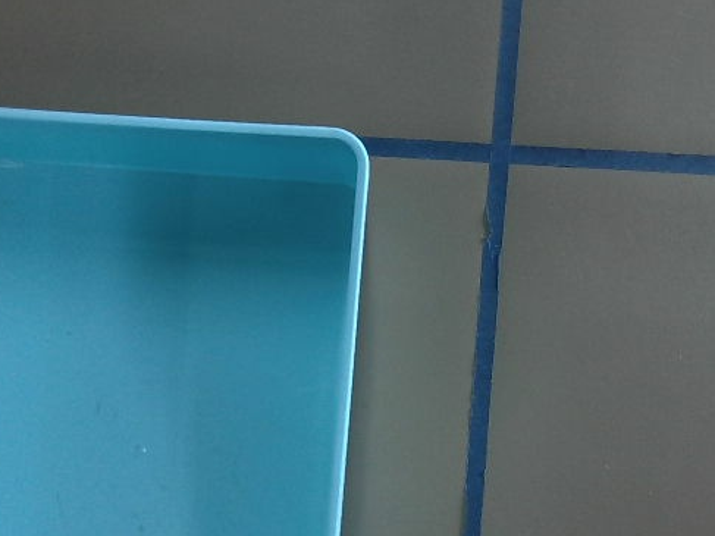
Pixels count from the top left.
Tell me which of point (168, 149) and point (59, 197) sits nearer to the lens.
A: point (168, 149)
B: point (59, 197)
A
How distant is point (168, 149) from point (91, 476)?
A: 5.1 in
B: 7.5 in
B
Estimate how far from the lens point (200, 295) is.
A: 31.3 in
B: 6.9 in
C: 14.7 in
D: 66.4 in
C
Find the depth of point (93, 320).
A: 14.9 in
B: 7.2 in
A
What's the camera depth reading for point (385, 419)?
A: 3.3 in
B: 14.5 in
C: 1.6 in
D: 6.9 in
B
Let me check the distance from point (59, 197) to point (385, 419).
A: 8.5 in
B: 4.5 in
A
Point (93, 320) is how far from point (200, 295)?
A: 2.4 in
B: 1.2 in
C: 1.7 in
A
